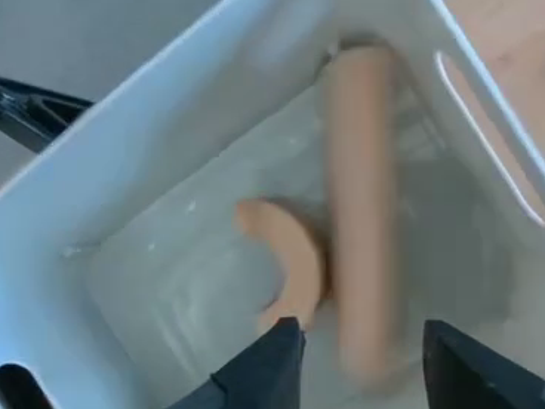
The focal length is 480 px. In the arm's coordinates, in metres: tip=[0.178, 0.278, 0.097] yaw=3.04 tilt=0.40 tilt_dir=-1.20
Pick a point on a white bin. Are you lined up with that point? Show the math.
White bin: pixel (536, 347)
Going straight down, the gripper lands at: (383, 312)
Offset right in the image ≈ 0.052 m
Offset up in the image ≈ -0.009 m
Image right, in the arm's axes = (cos(yaw), sin(yaw)) = (cos(3.04), sin(3.04)) = (-0.995, 0.101)
Image up, in the arm's axes = (-sin(yaw), cos(yaw)) = (-0.101, -0.995)
Move = offset right × image right + offset up × image up = 0.052 × (-0.995, 0.101) + (-0.009) × (-0.101, -0.995) = (-0.051, 0.014) m
Target = tip + move = (0.178, 0.278) + (-0.051, 0.014) = (0.127, 0.292) m
Distance to move = √((-0.051)² + 0.014²) = 0.053 m
Lined up (within 0.02 m)? 0.053 ≥ 0.02, so no
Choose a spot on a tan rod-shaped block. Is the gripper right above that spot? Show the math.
Tan rod-shaped block: pixel (362, 214)
Going straight down, the gripper lands at: (383, 312)
Offset right in the image ≈ -0.007 m
Offset up in the image ≈ 0.038 m
Image right, in the arm's axes = (cos(yaw), sin(yaw)) = (cos(3.04), sin(3.04)) = (-0.995, 0.101)
Image up, in the arm's axes = (-sin(yaw), cos(yaw)) = (-0.101, -0.995)
Move = offset right × image right + offset up × image up = -0.007 × (-0.995, 0.101) + 0.038 × (-0.101, -0.995) = (0.003, -0.039) m
Target = tip + move = (0.178, 0.278) + (0.003, -0.039) = (0.181, 0.239) m
Distance to move = √(0.003² + (-0.039)²) = 0.039 m
Lined up (within 0.02 m)? 0.039 ≥ 0.02, so no
